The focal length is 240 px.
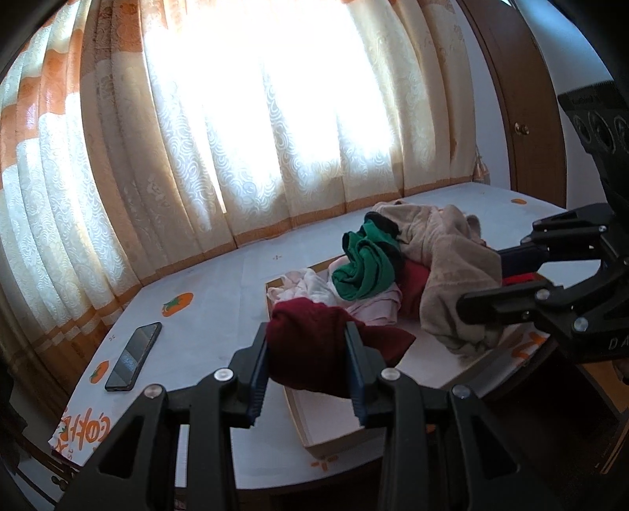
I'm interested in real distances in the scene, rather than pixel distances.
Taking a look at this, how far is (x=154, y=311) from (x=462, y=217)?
0.534 metres

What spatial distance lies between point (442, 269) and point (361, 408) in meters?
0.088

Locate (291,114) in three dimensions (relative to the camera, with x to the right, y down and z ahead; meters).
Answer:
(-0.039, -0.361, 0.481)

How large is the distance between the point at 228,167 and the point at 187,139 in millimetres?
128

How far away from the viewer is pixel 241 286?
422 millimetres

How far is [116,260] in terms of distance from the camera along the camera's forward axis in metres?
0.537

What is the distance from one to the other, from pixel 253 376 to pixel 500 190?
78.6 cm

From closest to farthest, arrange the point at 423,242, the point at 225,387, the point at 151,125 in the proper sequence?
the point at 225,387 < the point at 423,242 < the point at 151,125

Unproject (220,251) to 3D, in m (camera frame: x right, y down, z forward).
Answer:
(-0.235, -0.045, 0.620)

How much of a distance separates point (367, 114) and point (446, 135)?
0.268 meters

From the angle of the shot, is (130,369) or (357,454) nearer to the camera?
(357,454)

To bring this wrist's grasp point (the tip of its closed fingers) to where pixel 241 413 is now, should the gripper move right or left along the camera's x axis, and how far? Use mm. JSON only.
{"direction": "left", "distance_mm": 21}

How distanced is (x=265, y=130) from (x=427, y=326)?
543 mm

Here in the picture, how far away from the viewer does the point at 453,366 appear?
0.567 ft

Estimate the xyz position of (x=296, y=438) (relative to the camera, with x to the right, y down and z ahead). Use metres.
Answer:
(-0.009, 0.136, 0.158)

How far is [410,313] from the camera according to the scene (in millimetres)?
229

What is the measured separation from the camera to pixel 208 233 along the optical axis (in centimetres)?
58.5

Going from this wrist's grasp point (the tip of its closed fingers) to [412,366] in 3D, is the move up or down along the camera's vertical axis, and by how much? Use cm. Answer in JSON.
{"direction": "down", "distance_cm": 5.4}

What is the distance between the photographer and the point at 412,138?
553 mm

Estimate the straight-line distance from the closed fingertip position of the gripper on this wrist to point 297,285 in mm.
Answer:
123

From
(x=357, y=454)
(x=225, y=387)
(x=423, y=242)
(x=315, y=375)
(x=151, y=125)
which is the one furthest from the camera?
(x=151, y=125)

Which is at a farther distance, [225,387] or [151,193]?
[151,193]

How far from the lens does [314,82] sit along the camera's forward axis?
1.498ft

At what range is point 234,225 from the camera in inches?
23.45

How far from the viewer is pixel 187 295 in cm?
45.4

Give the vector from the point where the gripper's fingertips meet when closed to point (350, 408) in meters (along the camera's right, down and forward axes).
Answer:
(0.035, 0.081, 0.042)

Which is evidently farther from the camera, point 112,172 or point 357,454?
point 112,172
